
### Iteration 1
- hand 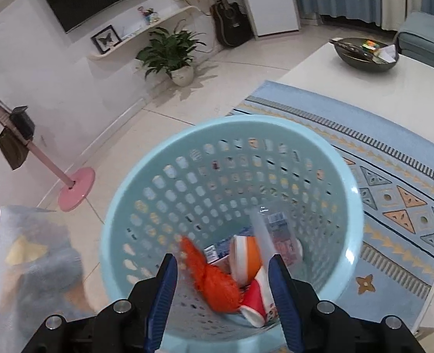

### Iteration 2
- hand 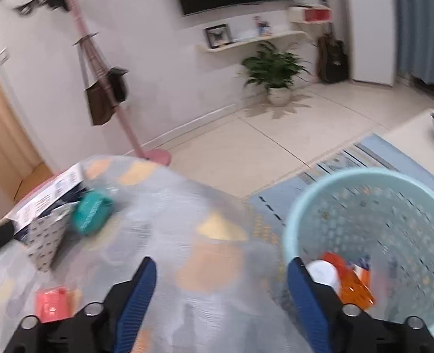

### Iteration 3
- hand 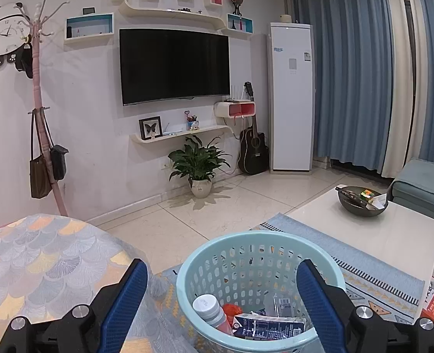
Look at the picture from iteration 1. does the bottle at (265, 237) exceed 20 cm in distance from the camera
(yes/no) Yes.
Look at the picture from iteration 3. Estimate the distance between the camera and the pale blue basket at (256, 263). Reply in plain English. Somewhere near 46.6 cm.
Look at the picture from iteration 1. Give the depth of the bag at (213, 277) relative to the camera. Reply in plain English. Depth: 32.6 cm.
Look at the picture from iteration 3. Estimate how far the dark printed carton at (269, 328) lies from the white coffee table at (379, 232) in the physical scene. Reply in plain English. About 76.7 cm.
